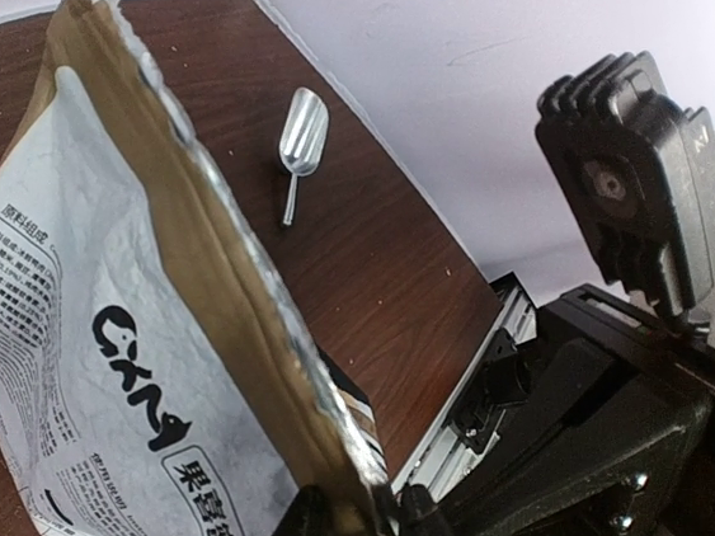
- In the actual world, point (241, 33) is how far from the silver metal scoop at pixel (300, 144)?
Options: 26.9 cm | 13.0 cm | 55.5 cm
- 26.9 cm
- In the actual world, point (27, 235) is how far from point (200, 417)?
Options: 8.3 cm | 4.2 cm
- 8.3 cm
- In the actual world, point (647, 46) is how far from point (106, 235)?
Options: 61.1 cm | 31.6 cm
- 61.1 cm
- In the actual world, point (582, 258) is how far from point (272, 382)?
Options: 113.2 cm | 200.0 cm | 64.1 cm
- 64.1 cm
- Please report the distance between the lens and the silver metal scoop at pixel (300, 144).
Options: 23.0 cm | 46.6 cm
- 46.6 cm
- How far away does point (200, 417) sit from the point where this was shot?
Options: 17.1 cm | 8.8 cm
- 8.8 cm
